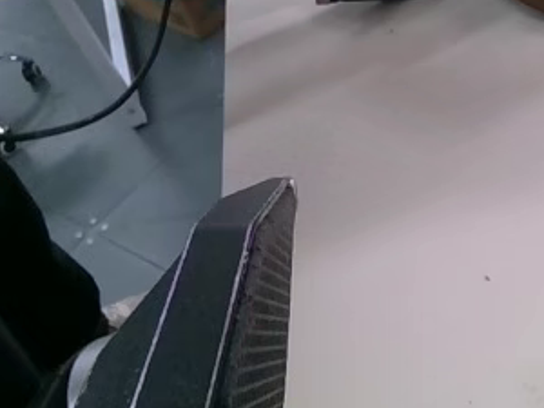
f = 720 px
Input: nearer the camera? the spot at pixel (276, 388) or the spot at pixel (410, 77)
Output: the spot at pixel (276, 388)
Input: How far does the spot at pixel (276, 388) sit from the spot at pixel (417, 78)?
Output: 35.3 cm
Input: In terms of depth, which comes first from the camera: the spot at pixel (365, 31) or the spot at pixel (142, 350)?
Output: the spot at pixel (142, 350)
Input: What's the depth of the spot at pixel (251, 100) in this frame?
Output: 44.9 cm
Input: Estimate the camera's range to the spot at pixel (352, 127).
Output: 40.0 cm
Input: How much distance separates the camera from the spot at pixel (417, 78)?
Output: 41.1 cm
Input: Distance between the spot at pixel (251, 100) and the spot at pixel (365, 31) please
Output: 8.8 cm
